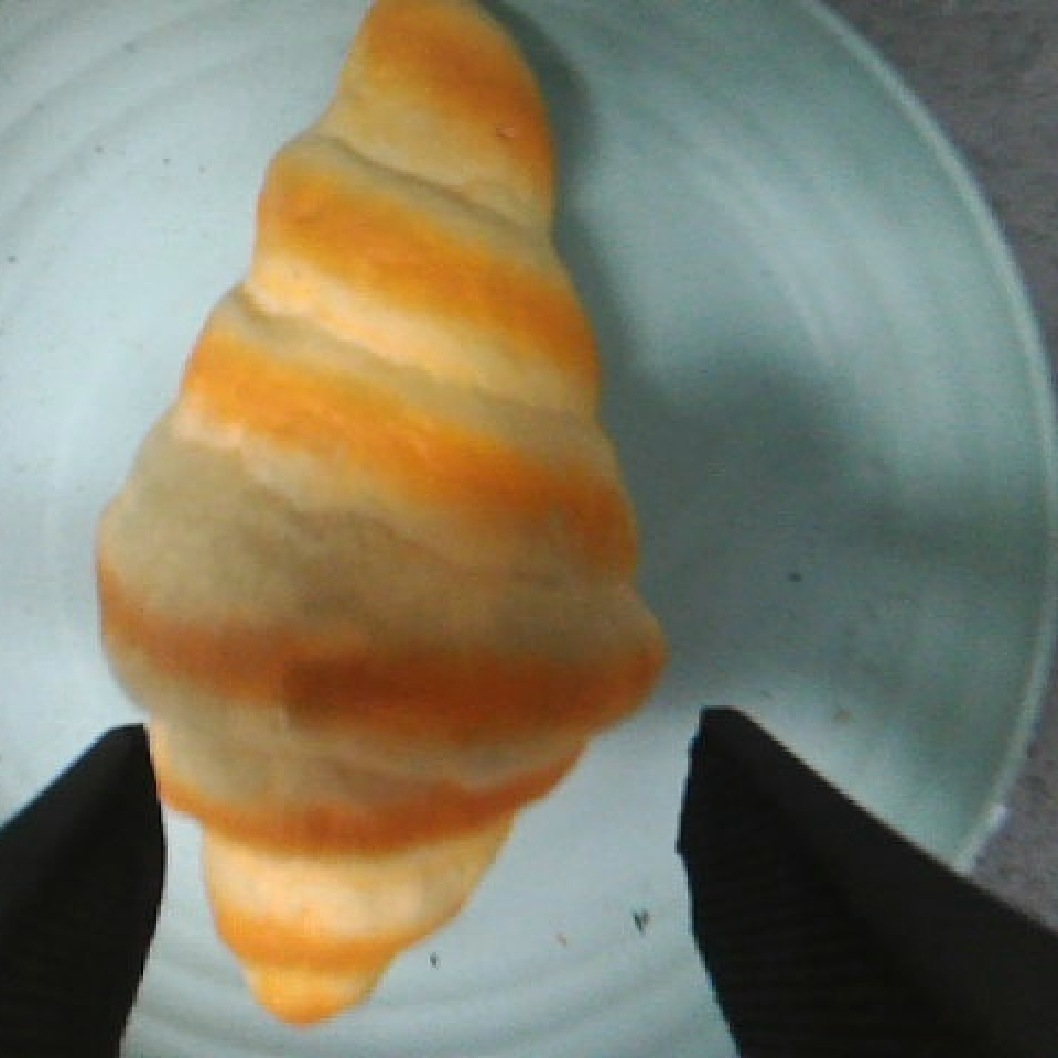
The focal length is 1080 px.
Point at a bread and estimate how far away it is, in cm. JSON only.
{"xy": [378, 622], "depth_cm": 13.5}
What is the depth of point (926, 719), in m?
0.188
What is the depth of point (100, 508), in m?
0.181
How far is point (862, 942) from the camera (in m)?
0.074
